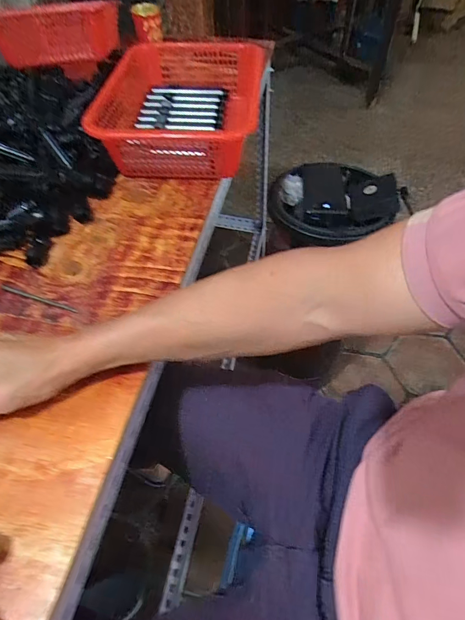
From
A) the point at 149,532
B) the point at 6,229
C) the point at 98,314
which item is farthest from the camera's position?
the point at 149,532

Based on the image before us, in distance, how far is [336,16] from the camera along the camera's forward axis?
6.484 feet

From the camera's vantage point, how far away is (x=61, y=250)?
0.500 m

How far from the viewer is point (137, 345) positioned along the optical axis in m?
0.336

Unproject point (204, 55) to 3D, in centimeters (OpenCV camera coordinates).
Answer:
(-5.3, -47.9, 68.6)

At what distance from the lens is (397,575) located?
0.849 feet

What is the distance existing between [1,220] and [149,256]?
0.198 m

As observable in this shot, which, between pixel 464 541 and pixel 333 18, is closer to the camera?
pixel 464 541

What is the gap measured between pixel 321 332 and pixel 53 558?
281 millimetres

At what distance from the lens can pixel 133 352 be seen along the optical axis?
0.338 m

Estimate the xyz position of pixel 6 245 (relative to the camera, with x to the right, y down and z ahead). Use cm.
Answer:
(-30.5, -8.6, 49.1)

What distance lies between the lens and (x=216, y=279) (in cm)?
32.8

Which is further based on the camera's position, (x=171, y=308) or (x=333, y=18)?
(x=333, y=18)

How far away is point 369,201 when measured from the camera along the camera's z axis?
2.017 ft

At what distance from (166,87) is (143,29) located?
0.268 m

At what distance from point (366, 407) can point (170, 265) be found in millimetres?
292

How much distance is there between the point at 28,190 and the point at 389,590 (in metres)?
0.578

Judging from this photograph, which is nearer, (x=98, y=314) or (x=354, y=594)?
(x=354, y=594)

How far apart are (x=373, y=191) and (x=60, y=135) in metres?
0.512

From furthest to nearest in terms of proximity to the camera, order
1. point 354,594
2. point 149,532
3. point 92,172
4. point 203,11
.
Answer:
point 203,11 → point 149,532 → point 92,172 → point 354,594

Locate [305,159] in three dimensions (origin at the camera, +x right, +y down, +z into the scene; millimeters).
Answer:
(389, -806, 1945)

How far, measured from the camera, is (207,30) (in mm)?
1737

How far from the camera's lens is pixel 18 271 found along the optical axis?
0.478 m
